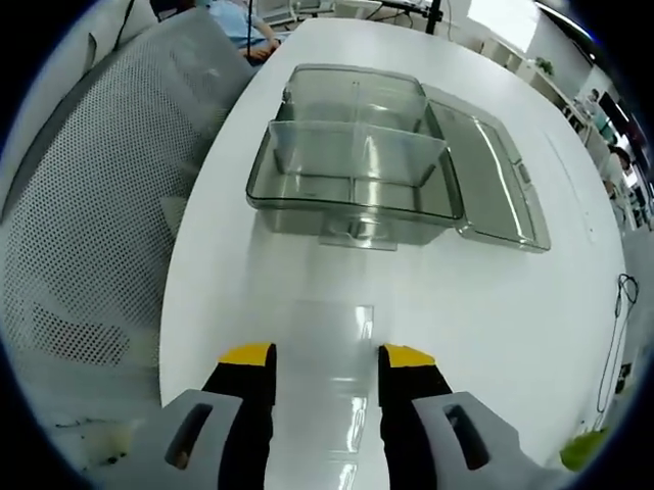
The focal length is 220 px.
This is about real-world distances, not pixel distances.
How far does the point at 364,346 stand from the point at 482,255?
0.384 ft

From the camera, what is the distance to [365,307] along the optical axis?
12.9 cm

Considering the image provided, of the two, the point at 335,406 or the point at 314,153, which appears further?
the point at 314,153

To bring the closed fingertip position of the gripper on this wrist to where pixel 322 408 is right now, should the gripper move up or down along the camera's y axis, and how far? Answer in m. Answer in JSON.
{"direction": "down", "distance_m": 0.037}

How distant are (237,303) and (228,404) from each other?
0.081 meters

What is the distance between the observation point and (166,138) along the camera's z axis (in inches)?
5.94

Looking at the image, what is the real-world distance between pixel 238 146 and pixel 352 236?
135 millimetres

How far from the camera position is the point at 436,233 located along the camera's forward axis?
0.117 m

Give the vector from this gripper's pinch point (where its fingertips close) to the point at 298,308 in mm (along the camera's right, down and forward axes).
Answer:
(-22, -25, 3)

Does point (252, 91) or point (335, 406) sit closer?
point (335, 406)

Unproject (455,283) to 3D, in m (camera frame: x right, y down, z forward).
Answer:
(0.091, 0.024, 0.134)

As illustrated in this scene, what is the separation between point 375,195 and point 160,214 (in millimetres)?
188

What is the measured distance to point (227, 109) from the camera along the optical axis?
21.2 centimetres

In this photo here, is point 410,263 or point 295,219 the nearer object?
point 295,219

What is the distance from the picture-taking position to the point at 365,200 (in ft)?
0.495

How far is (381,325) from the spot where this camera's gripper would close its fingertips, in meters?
0.033

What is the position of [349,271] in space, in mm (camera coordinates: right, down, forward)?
(14, 14, 137)

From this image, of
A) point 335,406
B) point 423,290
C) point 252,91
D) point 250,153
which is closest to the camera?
point 335,406

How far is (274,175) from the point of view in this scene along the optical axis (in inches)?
5.55

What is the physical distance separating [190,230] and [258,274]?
0.230 ft

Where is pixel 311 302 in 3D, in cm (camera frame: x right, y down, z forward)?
(-1.0, 3.3, 13.0)

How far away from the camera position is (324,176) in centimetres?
15.8

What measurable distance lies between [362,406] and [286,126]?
179 mm

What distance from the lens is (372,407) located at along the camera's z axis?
0.354 ft

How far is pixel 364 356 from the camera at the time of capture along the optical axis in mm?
119

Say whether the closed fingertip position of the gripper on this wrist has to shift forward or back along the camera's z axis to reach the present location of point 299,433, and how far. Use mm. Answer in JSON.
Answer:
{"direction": "back", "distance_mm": 24}

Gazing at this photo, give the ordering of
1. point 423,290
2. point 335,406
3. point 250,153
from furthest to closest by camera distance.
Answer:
point 250,153, point 423,290, point 335,406
